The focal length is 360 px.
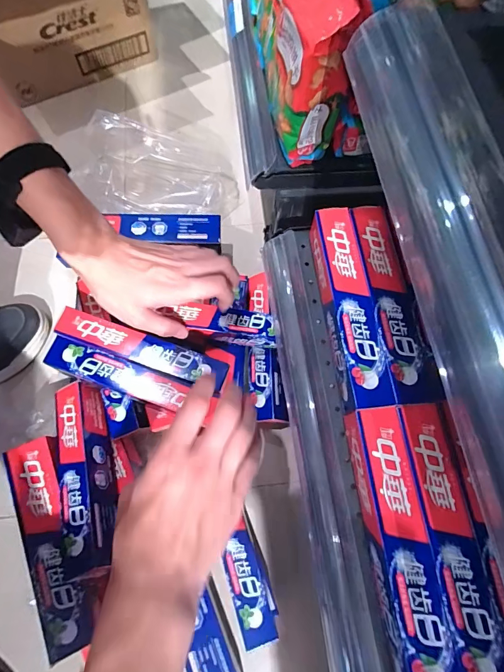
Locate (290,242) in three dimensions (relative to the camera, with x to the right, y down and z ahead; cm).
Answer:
(4.8, -11.8, 45.8)

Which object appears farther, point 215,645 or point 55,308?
point 55,308

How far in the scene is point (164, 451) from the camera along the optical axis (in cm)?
28.4

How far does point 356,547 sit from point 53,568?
301 millimetres

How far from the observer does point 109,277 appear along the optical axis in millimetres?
352

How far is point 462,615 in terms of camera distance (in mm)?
279

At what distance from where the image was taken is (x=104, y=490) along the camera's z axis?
400mm

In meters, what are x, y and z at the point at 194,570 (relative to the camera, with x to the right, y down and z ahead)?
(-0.040, 0.165, 0.255)

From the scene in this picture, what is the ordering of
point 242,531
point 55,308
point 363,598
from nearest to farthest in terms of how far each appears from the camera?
point 363,598
point 242,531
point 55,308

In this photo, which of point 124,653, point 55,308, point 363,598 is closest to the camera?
point 124,653

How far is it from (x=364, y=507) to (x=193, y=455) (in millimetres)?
165

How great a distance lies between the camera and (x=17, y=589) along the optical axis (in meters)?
0.456

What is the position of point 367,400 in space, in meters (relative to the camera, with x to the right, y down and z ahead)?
(0.107, 0.060, 0.336)

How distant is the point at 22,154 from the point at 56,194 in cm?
3.9

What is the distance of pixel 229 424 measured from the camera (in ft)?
1.000

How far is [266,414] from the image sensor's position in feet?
1.594

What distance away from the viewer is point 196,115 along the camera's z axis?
2.418 feet

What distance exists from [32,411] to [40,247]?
0.857 ft

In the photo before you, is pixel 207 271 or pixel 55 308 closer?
pixel 207 271

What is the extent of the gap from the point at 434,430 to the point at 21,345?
1.772 feet

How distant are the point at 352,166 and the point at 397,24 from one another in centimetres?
19.5

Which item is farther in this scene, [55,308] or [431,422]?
[55,308]

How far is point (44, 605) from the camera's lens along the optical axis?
0.352 metres
